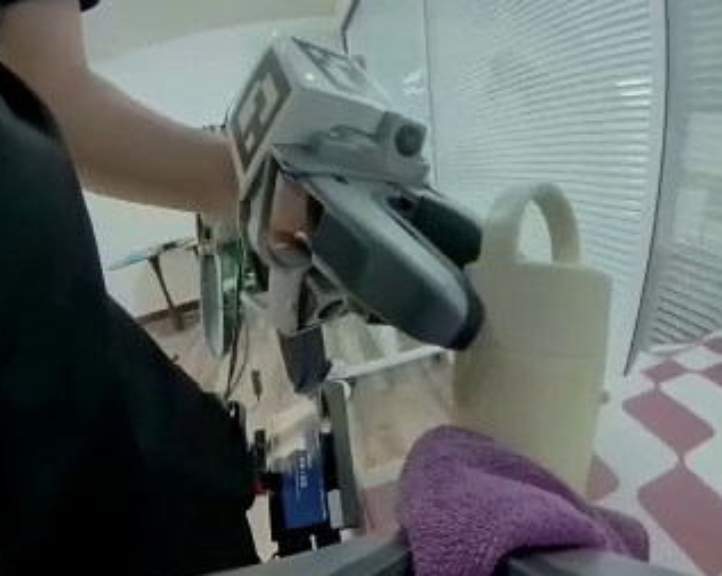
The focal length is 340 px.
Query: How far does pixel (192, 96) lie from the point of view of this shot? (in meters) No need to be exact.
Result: 2.94 metres
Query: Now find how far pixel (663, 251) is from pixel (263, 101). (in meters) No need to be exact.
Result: 0.68 metres
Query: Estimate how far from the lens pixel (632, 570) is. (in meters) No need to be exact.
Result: 0.04 metres
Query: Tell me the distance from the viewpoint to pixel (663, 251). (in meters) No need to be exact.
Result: 0.49 metres
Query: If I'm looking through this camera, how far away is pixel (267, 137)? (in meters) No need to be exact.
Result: 0.17 metres
